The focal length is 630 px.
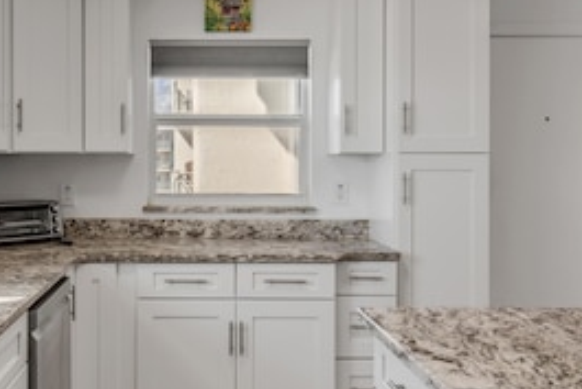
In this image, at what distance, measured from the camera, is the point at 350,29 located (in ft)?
10.7

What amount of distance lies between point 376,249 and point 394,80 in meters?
0.84

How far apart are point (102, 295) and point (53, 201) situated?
0.80 meters

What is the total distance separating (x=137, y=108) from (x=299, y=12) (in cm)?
107

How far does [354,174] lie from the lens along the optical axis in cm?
366

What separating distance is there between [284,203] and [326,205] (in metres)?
0.23

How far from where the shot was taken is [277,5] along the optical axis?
3.52m

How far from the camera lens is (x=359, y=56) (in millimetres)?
3274

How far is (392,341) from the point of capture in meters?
1.59

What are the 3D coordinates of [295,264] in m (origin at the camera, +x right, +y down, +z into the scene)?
(0.00, 0.32, 2.99)

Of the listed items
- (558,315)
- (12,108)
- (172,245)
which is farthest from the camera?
(172,245)

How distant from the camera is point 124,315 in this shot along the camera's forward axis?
2892 millimetres

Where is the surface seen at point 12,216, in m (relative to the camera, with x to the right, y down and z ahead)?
(-1.44, 0.11, 3.07)

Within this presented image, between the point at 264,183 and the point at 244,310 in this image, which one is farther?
the point at 264,183

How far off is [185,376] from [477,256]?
1.52 m

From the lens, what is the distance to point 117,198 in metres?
3.48

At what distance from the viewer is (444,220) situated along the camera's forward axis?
3222 millimetres

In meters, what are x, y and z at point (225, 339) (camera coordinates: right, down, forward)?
(-0.32, 0.67, 2.97)

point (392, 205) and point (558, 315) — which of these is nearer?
point (558, 315)

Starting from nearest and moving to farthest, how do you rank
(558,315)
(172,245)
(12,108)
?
(558,315)
(12,108)
(172,245)

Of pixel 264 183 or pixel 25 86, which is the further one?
pixel 264 183

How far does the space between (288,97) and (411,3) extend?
87 cm

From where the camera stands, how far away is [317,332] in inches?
119
